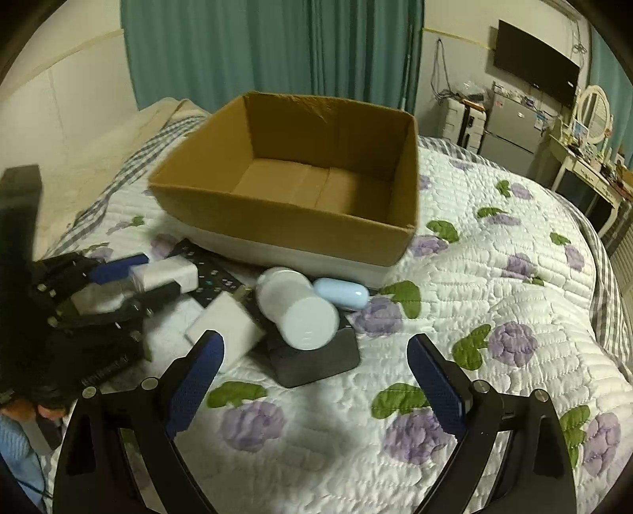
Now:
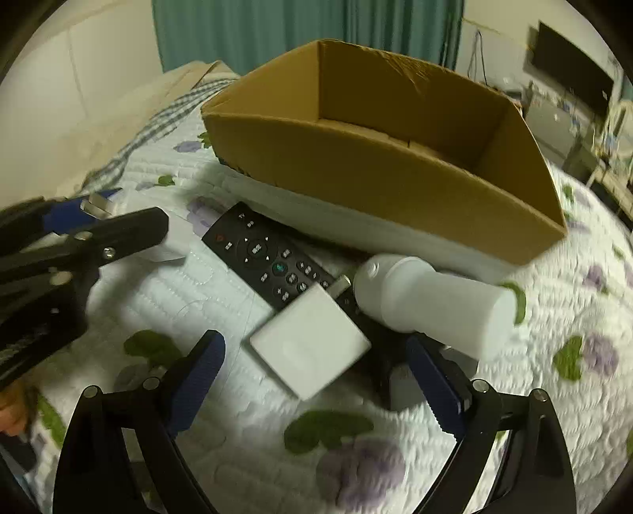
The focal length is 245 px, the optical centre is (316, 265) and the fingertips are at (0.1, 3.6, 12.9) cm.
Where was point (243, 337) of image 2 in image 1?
[184, 332]
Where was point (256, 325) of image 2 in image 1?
[191, 323]
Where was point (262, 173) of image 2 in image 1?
[190, 221]
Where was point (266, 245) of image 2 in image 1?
[202, 267]
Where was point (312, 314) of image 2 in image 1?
[215, 313]
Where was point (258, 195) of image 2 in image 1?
[193, 234]
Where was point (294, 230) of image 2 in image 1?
[220, 255]
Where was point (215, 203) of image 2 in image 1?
[171, 238]
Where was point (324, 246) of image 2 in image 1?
[243, 265]
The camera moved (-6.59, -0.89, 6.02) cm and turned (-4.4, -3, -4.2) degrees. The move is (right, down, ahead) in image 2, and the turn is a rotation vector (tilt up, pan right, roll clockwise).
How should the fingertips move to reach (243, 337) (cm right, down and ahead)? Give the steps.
In image 1: (184, 332)
Lens distortion: too large to triangulate
Depth by eye ≈ 13.9 cm
Right of the camera ≈ -4.4 cm
Down from the camera ≈ 4.3 cm
Offset = (right, down, depth) − fingertips = (-4.4, 4.3, 13.9) − (0.1, 3.6, 12.9) = (-4.5, 0.7, 1.0) cm
Is that point where the fingertips would close? maybe
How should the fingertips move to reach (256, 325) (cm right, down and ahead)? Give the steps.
In image 1: (191, 323)
Lens distortion: too large to triangulate
Depth by eye ≈ 14.6 cm
Right of the camera ≈ -3.7 cm
Down from the camera ≈ 3.7 cm
Offset = (right, down, depth) − fingertips = (-3.7, 3.7, 14.6) − (0.1, 3.6, 12.9) = (-3.8, 0.1, 1.7) cm
Is that point where the fingertips would close? no
